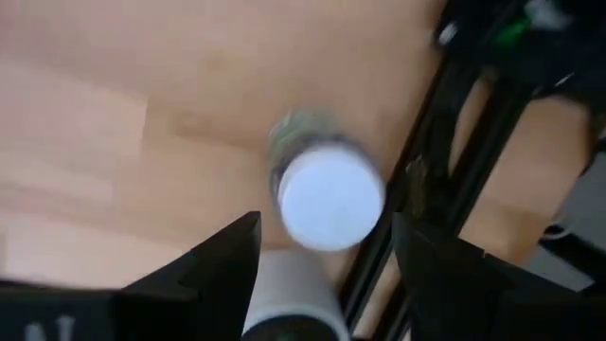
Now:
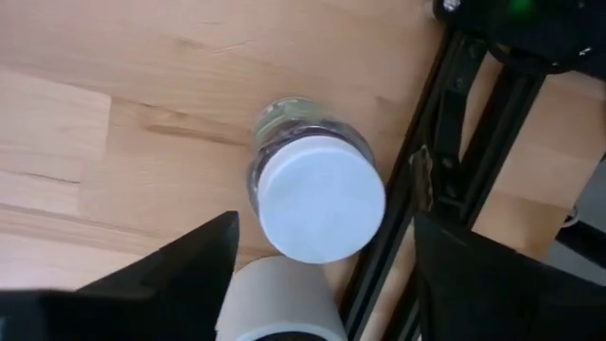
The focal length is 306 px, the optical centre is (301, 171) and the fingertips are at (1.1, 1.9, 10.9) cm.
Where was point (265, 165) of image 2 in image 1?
[285, 171]
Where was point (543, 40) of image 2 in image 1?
[527, 69]
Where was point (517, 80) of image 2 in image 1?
[504, 103]
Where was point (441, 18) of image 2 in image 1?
[437, 49]
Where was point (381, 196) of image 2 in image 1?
[378, 199]
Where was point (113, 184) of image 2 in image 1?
[144, 179]
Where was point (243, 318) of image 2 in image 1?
[256, 301]
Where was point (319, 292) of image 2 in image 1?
[320, 280]
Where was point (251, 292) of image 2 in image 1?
[263, 277]
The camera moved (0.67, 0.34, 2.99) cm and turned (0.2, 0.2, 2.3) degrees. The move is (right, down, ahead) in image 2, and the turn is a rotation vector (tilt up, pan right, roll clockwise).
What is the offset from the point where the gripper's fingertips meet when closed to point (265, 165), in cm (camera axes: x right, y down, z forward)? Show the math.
Same point in image 1: (285, 171)
Lens distortion: small
Without the rotation = (285, 171) rotated by (-0.2, -0.2, -2.3) degrees = (284, 173)
Shift in x = 284 − 265 = 19 px
Pixels from centre = 284 − 301 = -17 px
Depth = (focal length × move right − pixels from centre × move ahead) ÷ shift = (306 × 0.67 − (-17) × 2.99) ÷ 19 = (205.02 − (-50.83)) ÷ 19 = 255.85 ÷ 19 = 13.5 cm
Right of the camera = (x − centre x) × depth ÷ focal length = (265 − 301) × 13.5 ÷ 306 = -1.6 cm
Down from the camera = (y − centre y) × depth ÷ focal length = (165 − 171) × 13.5 ÷ 306 = -0.3 cm
Offset = (right, down, depth) − fingertips = (-1.6, -0.3, 13.5) − (1.1, 1.9, 10.9) = (-2.7, -2.2, 2.6) cm
Between the fingers? no
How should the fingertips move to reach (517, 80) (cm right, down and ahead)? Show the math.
Same point in image 1: (504, 103)
Lens distortion: small
Without the rotation = (504, 103) rotated by (-0.2, -0.2, -2.3) degrees = (499, 96)
Shift in x = 499 − 517 = -18 px
Pixels from centre = 499 − 301 = 198 px
Depth = (focal length × move right − pixels from centre × move ahead) ÷ shift = (306 × 0.67 − 198 × 2.99) ÷ (-18) = (205.02 − 592.02) ÷ (-18) = -387 ÷ (-18) = 21.5 cm
Right of the camera ≈ 15.4 cm
Down from the camera ≈ -6.4 cm
Offset = (right, down, depth) − fingertips = (15.4, -6.4, 21.5) − (1.1, 1.9, 10.9) = (14.3, -8.3, 10.6) cm
Between the fingers? no
